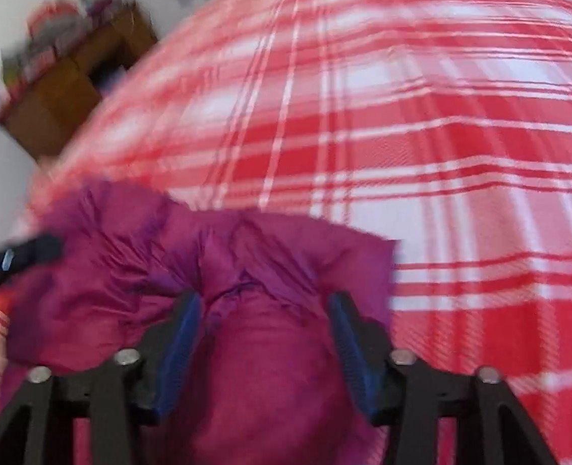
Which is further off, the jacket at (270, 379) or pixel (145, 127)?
pixel (145, 127)
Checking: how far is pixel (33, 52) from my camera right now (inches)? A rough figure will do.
41
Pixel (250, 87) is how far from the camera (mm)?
324
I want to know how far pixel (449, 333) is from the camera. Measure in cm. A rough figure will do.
12
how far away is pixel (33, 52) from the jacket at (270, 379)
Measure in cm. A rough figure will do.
196
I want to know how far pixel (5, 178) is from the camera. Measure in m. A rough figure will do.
1.25
